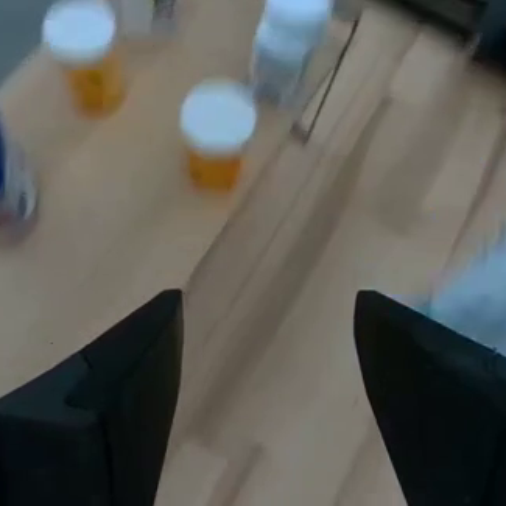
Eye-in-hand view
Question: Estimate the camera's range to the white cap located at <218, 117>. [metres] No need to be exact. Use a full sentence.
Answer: The white cap located at <218, 117> sits 0.30 metres from the camera.

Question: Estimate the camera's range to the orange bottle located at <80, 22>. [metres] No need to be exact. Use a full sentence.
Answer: The orange bottle located at <80, 22> sits 0.31 metres from the camera.

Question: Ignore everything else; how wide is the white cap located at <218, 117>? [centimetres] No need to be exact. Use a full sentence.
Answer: The true width of the white cap located at <218, 117> is 4 centimetres.

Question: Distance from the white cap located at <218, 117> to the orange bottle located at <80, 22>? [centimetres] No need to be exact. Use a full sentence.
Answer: Measured in 3D, the distance from the orange bottle located at <80, 22> to the white cap located at <218, 117> is 11 centimetres.

